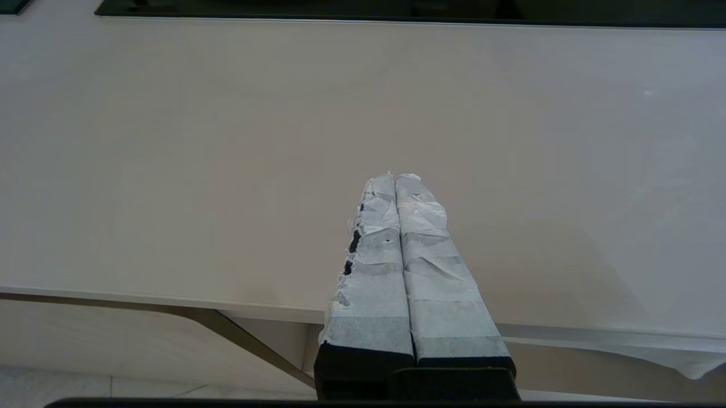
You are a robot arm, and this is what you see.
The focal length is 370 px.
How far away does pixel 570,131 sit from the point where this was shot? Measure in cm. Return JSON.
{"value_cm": 28.2}
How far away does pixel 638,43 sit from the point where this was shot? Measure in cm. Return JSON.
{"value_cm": 32.9}
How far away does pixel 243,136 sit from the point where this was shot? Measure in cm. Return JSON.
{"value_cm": 29.0}
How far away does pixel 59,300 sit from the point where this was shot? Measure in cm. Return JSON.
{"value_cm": 23.4}
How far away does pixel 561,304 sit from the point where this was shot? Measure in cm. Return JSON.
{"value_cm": 21.7}
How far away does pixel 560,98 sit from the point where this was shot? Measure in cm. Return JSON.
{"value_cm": 30.0}
